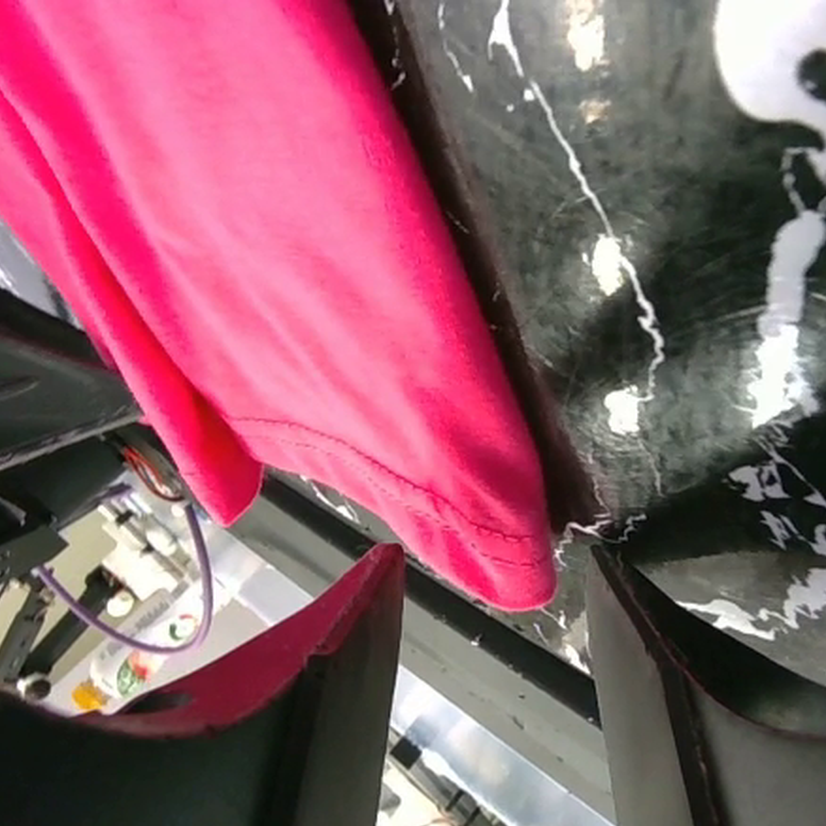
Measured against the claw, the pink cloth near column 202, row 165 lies left.
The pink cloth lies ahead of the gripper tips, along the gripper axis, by 39 mm.
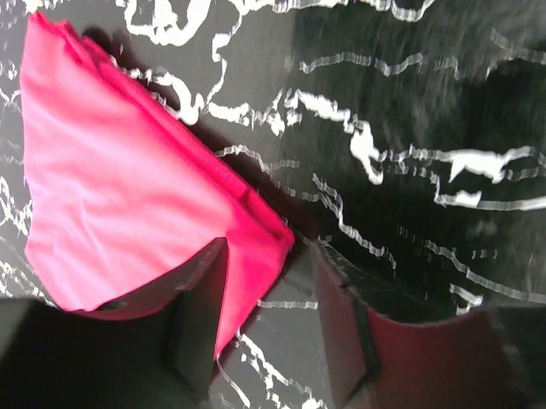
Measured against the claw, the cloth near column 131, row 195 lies left.
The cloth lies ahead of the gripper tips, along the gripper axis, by 47 mm.
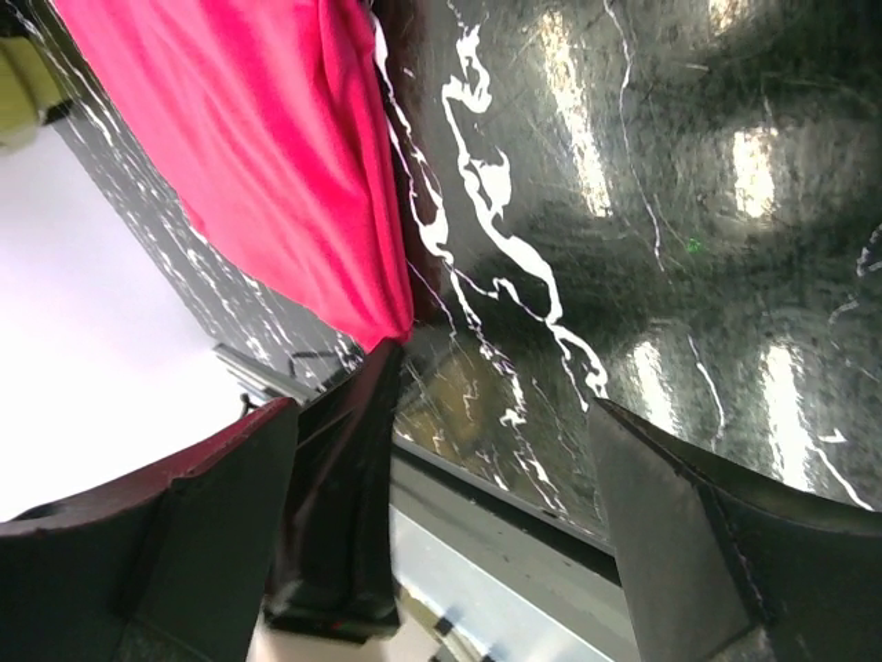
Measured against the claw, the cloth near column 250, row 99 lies left.
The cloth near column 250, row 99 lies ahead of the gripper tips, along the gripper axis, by 106 mm.
